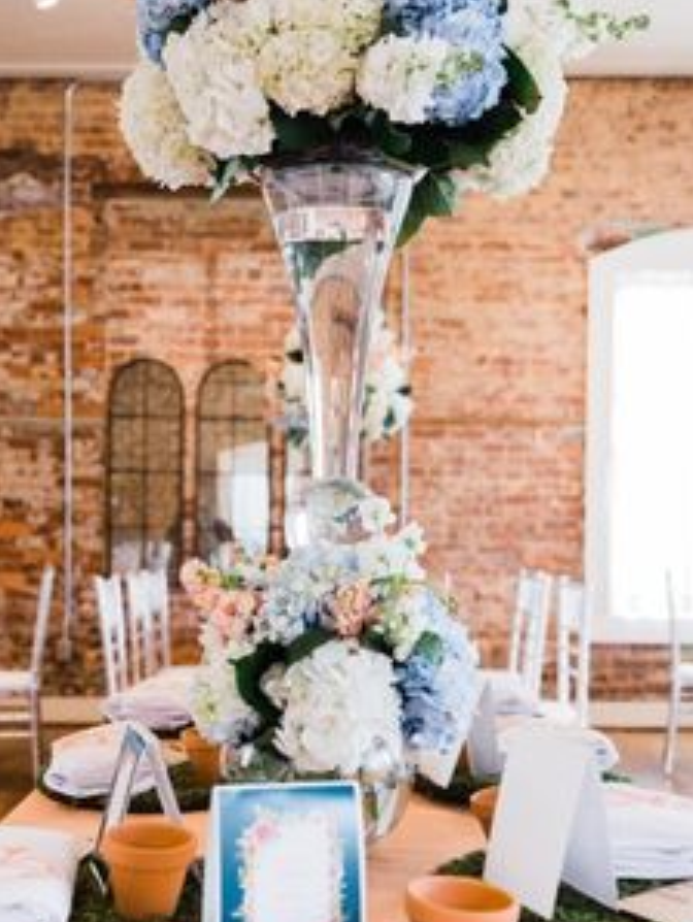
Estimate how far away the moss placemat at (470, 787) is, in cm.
226.6
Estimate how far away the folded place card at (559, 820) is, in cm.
163.5
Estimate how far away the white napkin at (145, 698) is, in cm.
288.1
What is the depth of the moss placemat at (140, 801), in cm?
215.4
